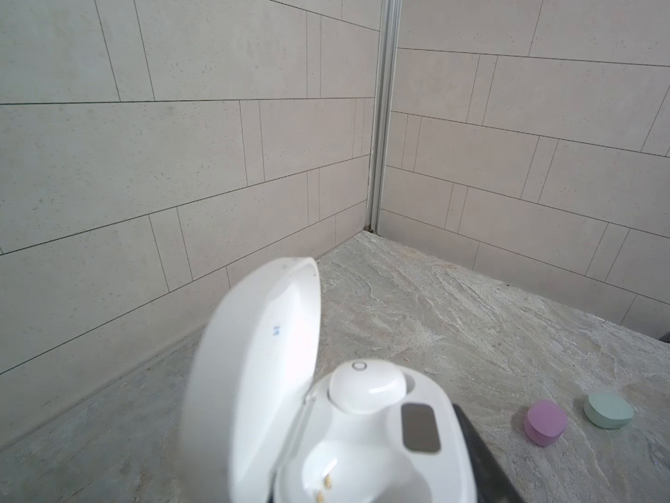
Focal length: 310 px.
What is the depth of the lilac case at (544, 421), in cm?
42.0
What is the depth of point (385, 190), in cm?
89.1
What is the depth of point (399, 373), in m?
0.09
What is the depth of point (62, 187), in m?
0.34
